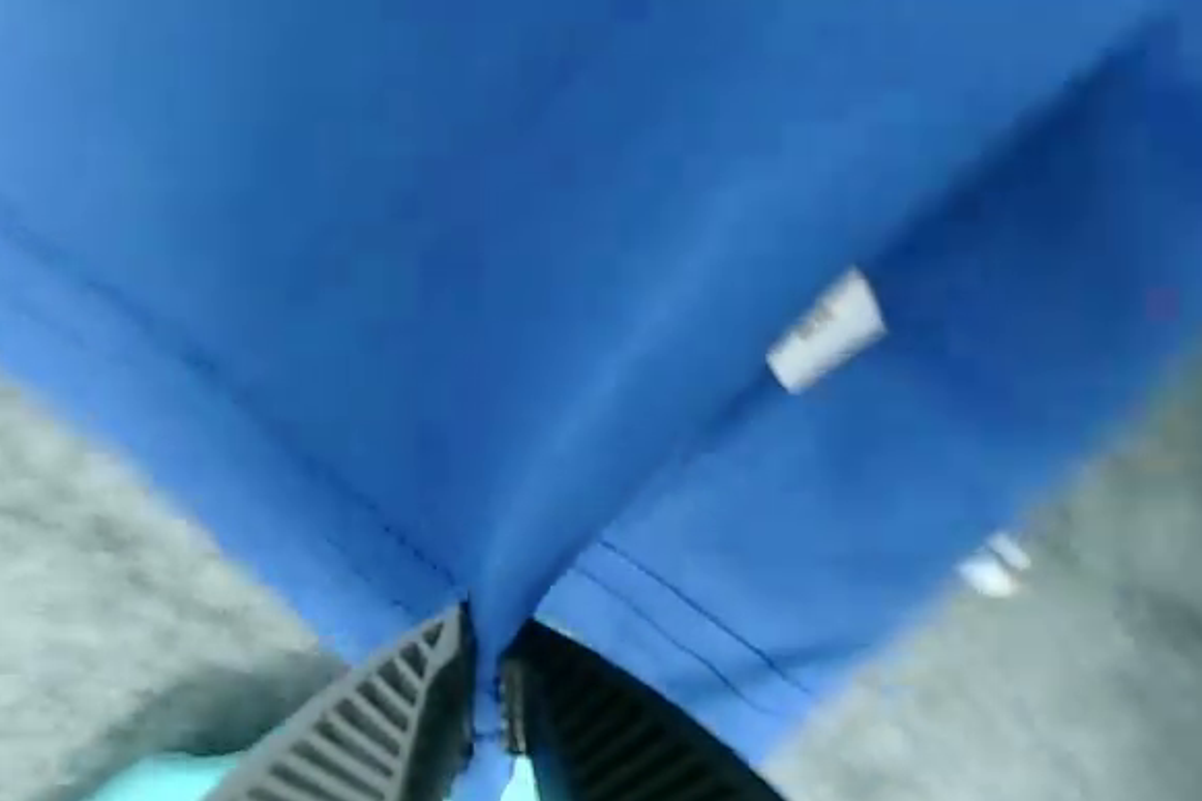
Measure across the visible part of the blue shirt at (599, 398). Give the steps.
Actual span ≈ 17.2 cm
Opposite edges: (46, 398), (1136, 398)
Apparent span = 1136 - 46 = 1090 px
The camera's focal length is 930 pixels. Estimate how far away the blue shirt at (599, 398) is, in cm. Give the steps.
Depth = focal length × actual span / apparent span = 930 × 17.2 / 1090 = 14.7 cm
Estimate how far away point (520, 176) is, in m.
0.132
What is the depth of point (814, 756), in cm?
17.1
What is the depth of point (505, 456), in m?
0.143
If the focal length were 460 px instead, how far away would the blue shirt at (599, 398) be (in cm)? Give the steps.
Depth = focal length × actual span / apparent span = 460 × 17.2 / 1090 = 7.3 cm
